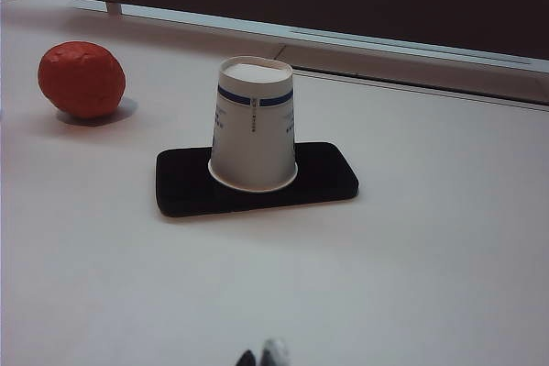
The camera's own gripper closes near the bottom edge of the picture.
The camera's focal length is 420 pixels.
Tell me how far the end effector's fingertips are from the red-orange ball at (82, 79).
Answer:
Roughly 37.2 cm
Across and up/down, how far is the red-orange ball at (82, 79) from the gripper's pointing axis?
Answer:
Left by 19.5 cm / down by 2.9 cm
